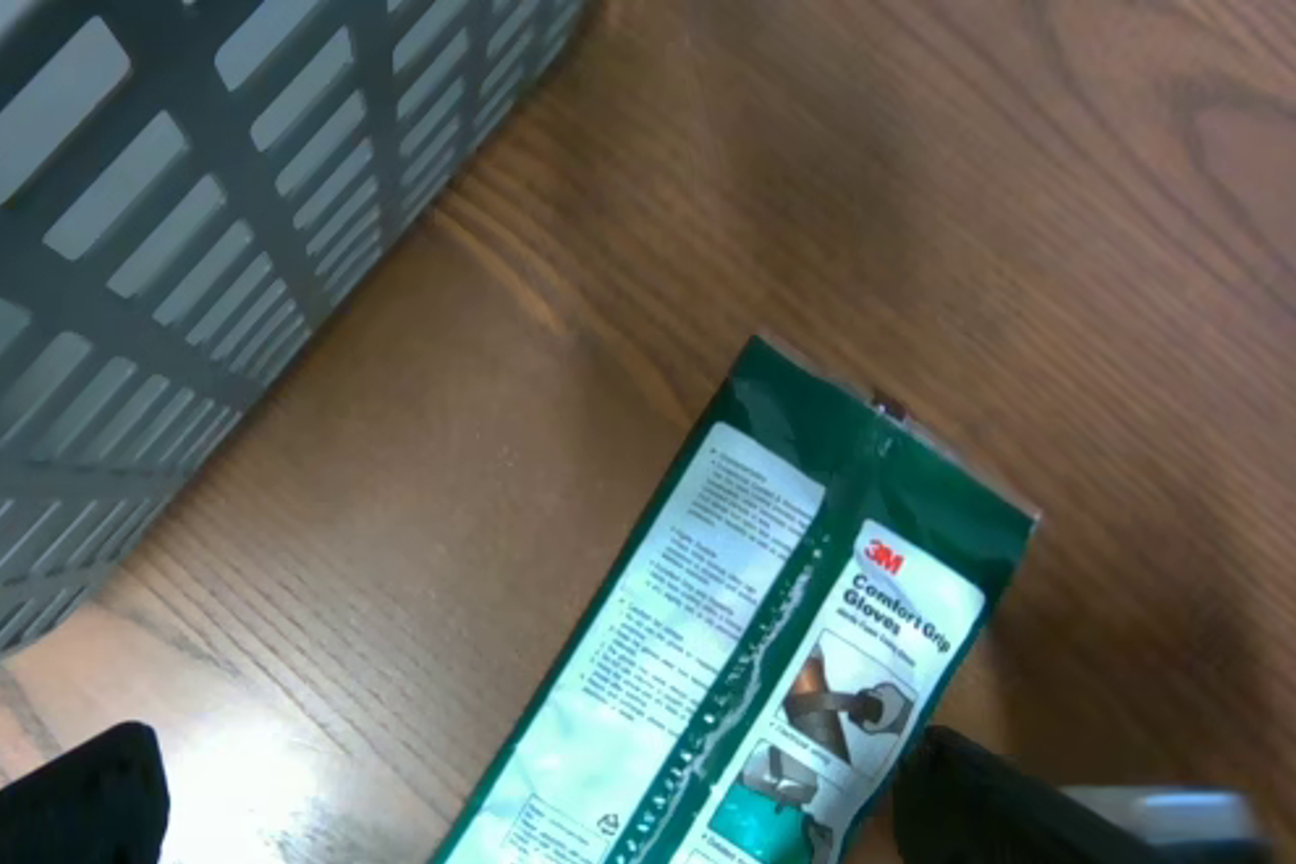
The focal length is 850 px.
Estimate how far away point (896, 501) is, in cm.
34.0
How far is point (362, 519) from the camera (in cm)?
33.4
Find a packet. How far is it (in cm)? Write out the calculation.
Pixel: (794, 600)
Edges: (574, 634), (865, 811)
Span in pixels = sqrt((865 - 574)**2 + (811 - 634)**2) = 341 px
Physical span ~ 12.9 cm
Distance from the camera = focal length * physical span / span in pixels = 850 * 12.9 / 341 = 32.2 cm
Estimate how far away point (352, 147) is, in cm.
19.3
